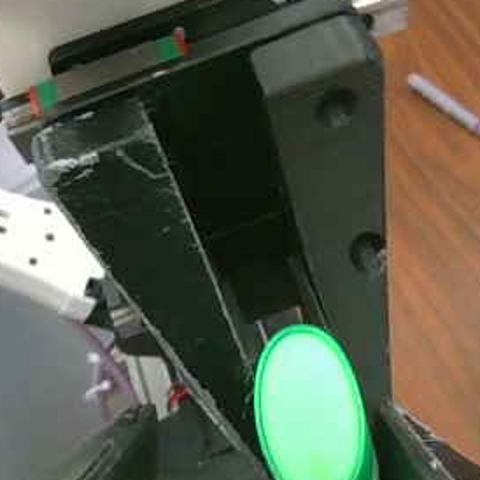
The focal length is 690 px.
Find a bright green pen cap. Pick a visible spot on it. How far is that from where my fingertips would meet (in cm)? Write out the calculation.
Where the fingertips would meet: at (261, 417), depth ≈ 14.9 cm
Bright green pen cap: at (310, 416), depth ≈ 9.5 cm
Forward = object depth - fingertip depth = 9.5 - 14.9 = -5.4 cm
Right of the fingertips ≈ 0.7 cm
Down from the fingertips ≈ -0.7 cm
Straight-line distance = √(forward² + right² + down²) = √((-5.4)² + 0.7² + (-0.7)²) = 5.5 cm
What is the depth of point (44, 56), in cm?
12.6
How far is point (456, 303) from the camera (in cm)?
50.2
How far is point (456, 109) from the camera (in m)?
0.551
